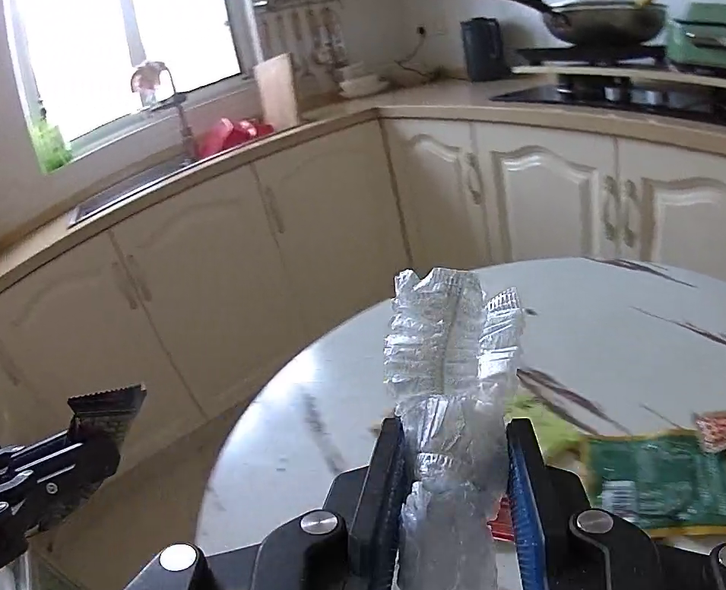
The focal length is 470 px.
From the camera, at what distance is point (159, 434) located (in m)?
1.387

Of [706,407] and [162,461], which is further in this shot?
[162,461]

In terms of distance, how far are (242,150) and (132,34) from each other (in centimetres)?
93.6

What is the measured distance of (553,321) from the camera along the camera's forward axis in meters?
0.435

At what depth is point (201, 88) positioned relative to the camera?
1724mm

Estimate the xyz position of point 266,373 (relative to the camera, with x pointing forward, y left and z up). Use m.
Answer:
(1.564, 0.333, -0.262)

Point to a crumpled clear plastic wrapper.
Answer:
(448, 493)

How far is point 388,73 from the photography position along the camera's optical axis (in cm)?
192.5

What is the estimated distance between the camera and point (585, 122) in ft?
2.719

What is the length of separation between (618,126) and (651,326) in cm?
56.2

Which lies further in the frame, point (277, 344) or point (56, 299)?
point (277, 344)

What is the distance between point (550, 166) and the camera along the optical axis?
0.976 metres

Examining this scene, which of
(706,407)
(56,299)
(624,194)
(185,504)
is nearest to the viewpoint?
(706,407)

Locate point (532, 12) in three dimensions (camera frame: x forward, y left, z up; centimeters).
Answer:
(139.7, -56.1, 103.5)

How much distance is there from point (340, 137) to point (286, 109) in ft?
0.791

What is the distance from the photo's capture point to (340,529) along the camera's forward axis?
7.8cm

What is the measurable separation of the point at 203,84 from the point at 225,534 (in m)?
1.924

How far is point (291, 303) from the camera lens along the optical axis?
1.533 metres
